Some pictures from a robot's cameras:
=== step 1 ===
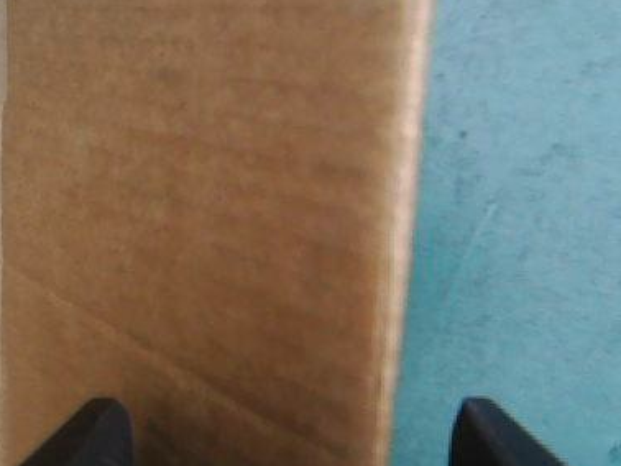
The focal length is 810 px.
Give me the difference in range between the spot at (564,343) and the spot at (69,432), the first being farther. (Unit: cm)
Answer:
9.4 cm
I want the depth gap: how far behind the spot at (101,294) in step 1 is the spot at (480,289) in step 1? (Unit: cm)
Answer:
4.9 cm
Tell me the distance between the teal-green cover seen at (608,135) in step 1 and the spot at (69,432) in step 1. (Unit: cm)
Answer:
14.1 cm
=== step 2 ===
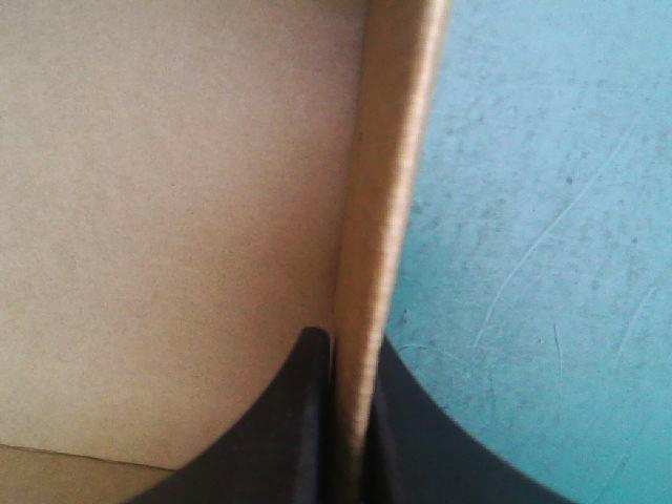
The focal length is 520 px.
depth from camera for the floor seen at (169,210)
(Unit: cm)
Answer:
16.5 cm
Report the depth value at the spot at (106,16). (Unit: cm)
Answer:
15.5 cm
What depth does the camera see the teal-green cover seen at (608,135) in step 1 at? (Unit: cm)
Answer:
19.1 cm
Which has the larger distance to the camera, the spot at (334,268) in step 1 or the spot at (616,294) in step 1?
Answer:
The spot at (616,294) in step 1
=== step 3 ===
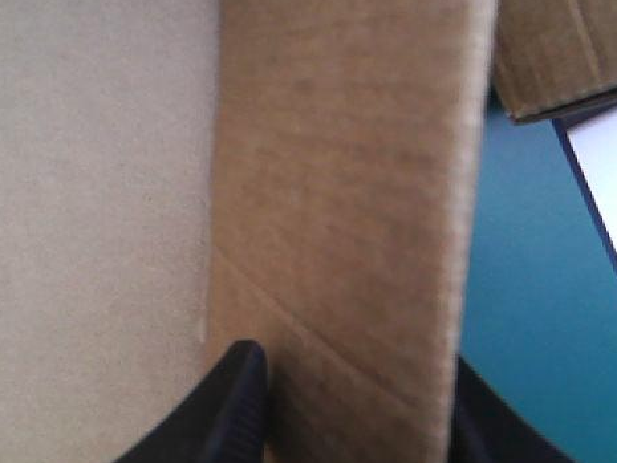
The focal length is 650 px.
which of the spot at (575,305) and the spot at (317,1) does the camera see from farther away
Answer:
The spot at (575,305)
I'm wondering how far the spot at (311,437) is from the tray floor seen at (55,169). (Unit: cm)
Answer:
10.4 cm
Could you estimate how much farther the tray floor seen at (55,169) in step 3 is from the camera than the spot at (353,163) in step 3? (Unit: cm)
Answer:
7.5 cm
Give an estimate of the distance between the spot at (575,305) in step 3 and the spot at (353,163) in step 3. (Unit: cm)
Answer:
13.0 cm
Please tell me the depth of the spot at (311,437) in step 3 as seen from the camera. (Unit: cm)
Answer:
11.5 cm
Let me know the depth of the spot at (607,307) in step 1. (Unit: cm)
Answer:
19.6 cm
